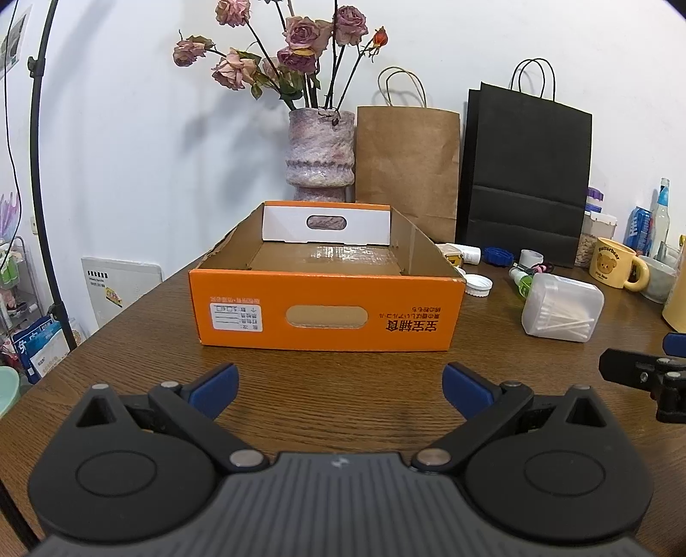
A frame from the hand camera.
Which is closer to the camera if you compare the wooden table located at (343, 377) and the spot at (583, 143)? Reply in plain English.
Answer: The wooden table located at (343, 377) is nearer.
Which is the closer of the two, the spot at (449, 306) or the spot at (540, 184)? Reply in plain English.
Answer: That would be the spot at (449, 306).
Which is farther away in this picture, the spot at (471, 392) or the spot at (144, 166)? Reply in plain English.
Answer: The spot at (144, 166) is the more distant one.
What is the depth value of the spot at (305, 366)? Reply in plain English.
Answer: About 0.251 metres from the camera.
